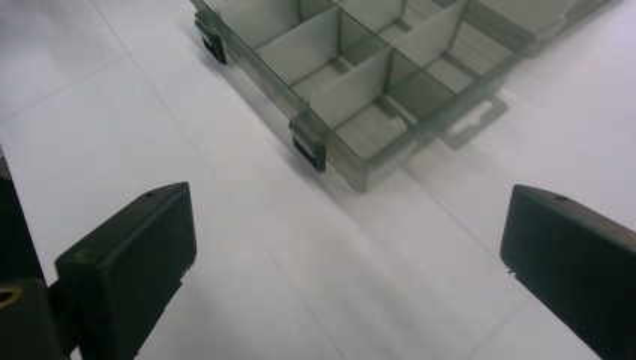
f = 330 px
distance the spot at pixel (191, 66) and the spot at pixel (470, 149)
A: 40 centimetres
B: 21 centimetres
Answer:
B
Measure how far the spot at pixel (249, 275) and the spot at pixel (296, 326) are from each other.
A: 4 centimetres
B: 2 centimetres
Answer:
A
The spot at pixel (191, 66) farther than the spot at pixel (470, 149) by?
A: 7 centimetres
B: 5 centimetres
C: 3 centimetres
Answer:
B
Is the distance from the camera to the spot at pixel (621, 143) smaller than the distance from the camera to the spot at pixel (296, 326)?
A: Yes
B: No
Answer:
B
